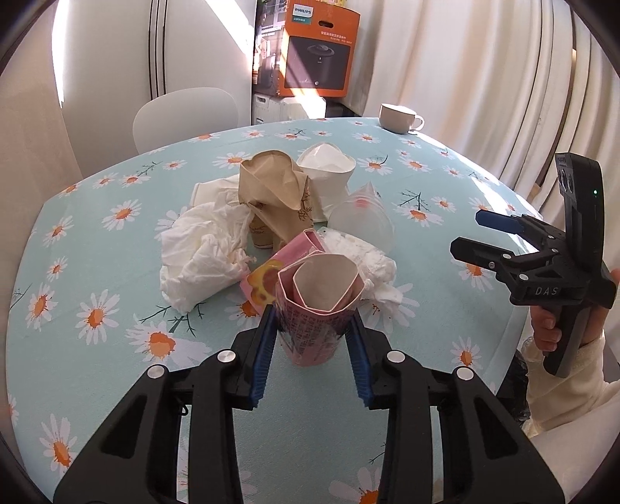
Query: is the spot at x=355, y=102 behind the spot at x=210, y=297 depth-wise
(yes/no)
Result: yes
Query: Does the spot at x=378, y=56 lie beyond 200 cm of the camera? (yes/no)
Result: no
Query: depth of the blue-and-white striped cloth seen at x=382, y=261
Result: This photo doesn't show any blue-and-white striped cloth.
